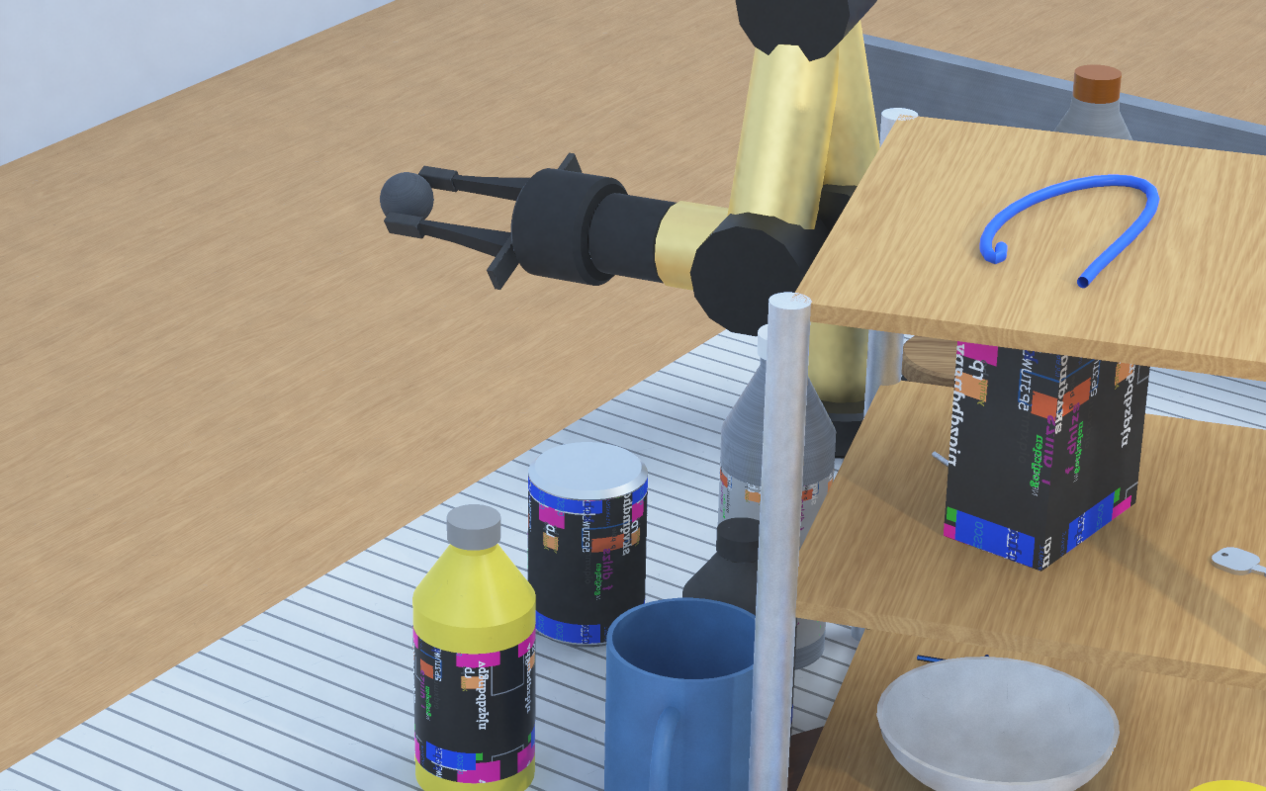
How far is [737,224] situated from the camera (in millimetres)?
1953

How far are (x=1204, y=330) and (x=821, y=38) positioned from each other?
577 millimetres

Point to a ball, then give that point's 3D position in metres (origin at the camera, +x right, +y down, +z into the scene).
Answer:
[406, 195], at (-0.165, -0.146, 2.140)

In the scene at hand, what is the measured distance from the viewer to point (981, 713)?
173.1 cm

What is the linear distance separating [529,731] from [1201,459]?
415 millimetres

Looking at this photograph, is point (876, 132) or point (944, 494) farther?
point (876, 132)

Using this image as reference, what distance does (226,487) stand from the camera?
136.95 inches

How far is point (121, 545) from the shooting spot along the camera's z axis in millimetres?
3347

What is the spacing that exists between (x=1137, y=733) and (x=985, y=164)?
35.9cm

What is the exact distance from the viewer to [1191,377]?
7.236ft

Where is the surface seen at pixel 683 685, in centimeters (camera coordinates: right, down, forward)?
(2.7, 15.6, 158.4)

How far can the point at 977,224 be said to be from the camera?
1551mm

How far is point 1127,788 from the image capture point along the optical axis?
168.1 centimetres

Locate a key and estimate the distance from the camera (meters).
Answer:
[1237, 562], 1.568 meters

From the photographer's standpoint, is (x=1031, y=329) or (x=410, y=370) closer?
(x=1031, y=329)

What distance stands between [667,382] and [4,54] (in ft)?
7.94

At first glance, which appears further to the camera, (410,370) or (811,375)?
(410,370)

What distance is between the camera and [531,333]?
3.89 meters

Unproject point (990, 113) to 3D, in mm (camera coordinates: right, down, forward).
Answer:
(275, -218, 2263)
